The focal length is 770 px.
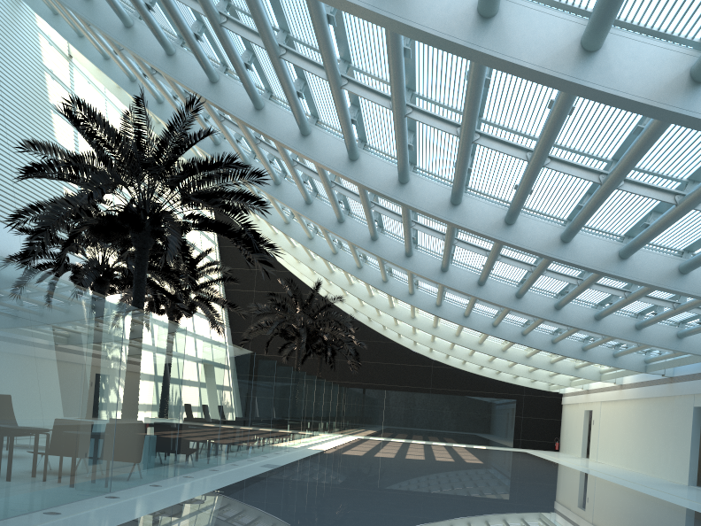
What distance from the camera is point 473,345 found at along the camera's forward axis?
31.0m

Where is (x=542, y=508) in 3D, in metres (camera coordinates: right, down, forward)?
(3.34, 4.24, 13.05)

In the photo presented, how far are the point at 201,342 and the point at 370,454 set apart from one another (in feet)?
41.5

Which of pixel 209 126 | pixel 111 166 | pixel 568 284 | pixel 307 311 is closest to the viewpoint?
pixel 111 166

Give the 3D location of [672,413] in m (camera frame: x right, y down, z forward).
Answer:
(10.00, 4.66, 24.03)

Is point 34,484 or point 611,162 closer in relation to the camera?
point 34,484

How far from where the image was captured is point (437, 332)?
102 ft

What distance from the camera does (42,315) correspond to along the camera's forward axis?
27.4ft

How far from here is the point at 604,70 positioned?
7211mm

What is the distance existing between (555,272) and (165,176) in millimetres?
8031

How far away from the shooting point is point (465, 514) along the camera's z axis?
37.5ft

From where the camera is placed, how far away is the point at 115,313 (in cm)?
1033

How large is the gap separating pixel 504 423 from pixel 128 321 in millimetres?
33446

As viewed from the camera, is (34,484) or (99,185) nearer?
(34,484)

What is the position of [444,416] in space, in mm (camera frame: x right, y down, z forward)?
(5160, 8323, 41582)

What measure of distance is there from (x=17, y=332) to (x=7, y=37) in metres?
18.4

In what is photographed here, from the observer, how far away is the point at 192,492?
36.9 feet

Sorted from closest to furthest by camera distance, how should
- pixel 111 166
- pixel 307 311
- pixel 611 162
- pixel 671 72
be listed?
pixel 671 72, pixel 611 162, pixel 111 166, pixel 307 311

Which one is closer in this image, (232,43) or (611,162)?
(611,162)

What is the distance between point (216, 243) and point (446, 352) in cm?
1598

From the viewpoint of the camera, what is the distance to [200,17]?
499 inches

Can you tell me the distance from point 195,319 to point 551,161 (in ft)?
96.7

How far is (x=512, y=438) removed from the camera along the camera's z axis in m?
41.0
